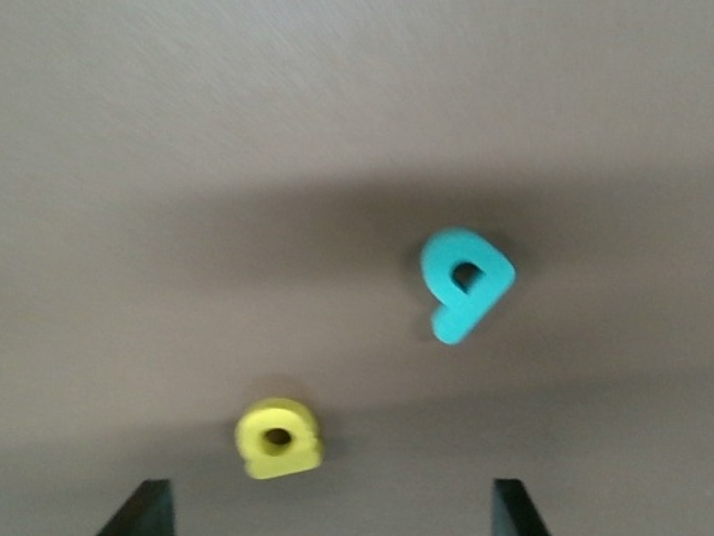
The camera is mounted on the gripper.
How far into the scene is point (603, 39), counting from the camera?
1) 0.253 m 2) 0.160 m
2) 0.160 m
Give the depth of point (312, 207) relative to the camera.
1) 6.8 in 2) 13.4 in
1) 6.8 in
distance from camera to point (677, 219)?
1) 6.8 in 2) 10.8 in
1) 6.8 in
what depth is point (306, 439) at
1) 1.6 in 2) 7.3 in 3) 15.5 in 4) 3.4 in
2) 7.3 in
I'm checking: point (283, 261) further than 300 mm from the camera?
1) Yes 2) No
2) No
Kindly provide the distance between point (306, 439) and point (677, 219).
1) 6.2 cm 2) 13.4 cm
2) 13.4 cm
